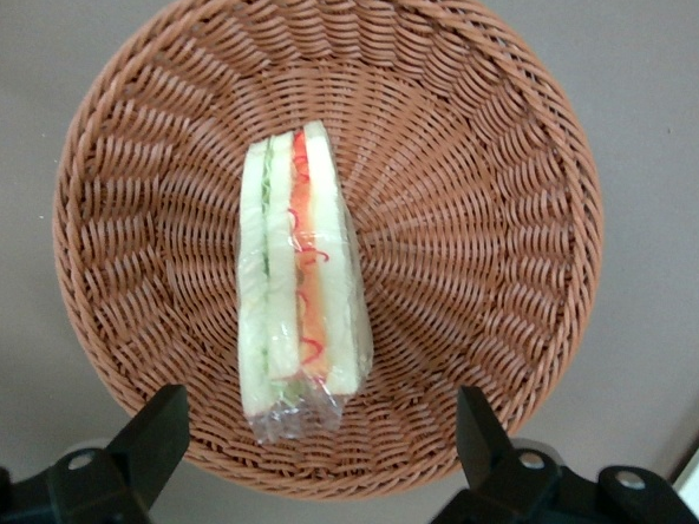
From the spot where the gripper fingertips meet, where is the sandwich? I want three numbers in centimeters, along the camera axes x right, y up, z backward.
(-1.4, 3.9, -3.8)
